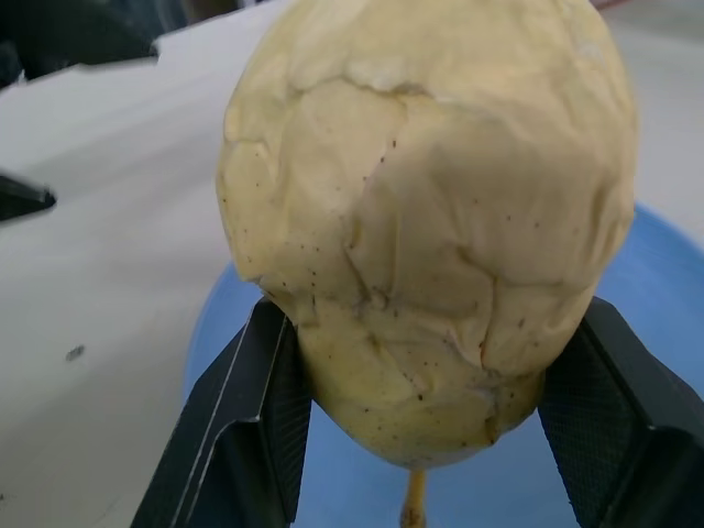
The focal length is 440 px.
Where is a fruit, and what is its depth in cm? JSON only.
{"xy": [428, 221], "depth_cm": 5.3}
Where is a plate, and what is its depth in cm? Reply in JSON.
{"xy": [660, 297], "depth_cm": 17.1}
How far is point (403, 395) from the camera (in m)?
0.064
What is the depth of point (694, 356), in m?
0.151
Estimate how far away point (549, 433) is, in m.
0.076
